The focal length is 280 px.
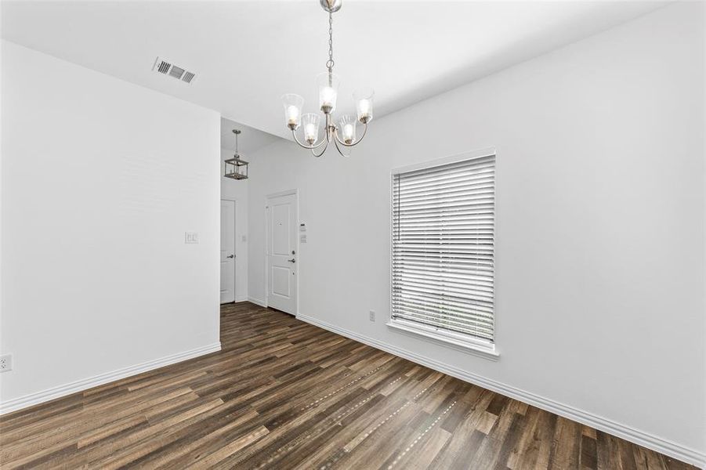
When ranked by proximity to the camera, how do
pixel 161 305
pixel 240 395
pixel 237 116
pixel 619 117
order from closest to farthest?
pixel 619 117 → pixel 240 395 → pixel 161 305 → pixel 237 116

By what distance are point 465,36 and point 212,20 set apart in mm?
1807

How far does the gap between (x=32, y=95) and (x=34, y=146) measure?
0.42m

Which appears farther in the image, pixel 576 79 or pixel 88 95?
pixel 88 95

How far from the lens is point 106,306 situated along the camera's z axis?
8.54ft

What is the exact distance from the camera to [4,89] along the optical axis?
2156mm

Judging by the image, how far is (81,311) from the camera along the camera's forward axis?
8.11 ft

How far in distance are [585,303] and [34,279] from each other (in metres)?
4.28

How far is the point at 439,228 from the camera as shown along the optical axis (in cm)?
288

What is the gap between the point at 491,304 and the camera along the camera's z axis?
2.54 meters

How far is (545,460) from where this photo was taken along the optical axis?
5.58ft

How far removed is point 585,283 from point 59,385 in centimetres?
426

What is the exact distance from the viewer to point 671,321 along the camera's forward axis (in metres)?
1.77

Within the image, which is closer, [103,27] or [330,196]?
[103,27]

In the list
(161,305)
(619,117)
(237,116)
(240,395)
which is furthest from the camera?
(237,116)

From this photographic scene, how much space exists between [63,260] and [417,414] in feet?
10.4

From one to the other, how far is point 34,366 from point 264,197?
361 centimetres

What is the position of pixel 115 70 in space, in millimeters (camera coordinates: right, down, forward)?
(-2147, -1484, 2539)

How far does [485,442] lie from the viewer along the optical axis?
185 centimetres

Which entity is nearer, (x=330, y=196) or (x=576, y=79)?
(x=576, y=79)

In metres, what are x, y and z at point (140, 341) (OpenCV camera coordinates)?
(-2.11, 1.06, 2.79)

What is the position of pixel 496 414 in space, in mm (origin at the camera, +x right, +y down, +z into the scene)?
(1095, 1373, 2145)

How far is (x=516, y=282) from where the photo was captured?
2.38 metres
